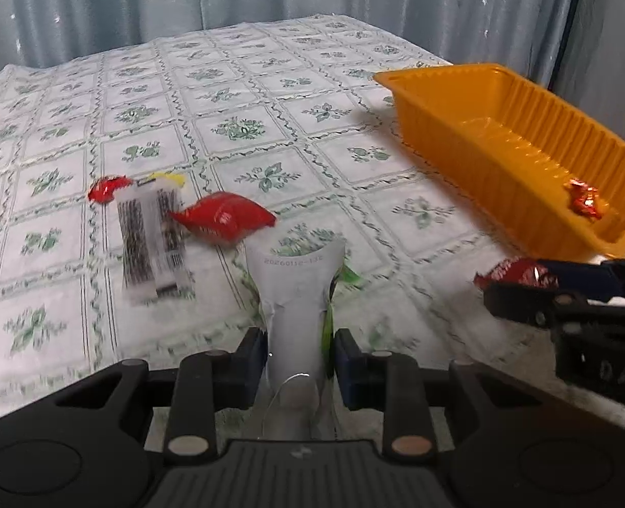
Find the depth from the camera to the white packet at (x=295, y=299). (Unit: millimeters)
roughly 153 mm

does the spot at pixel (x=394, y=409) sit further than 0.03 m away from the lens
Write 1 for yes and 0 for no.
1

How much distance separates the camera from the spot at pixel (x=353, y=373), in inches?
roughly 4.0 in

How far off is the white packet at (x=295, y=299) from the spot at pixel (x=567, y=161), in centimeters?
roughly 37.4 cm

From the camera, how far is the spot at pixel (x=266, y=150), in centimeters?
roughly 34.2 cm

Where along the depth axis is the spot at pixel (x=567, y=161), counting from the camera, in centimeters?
roughly 35.0 cm

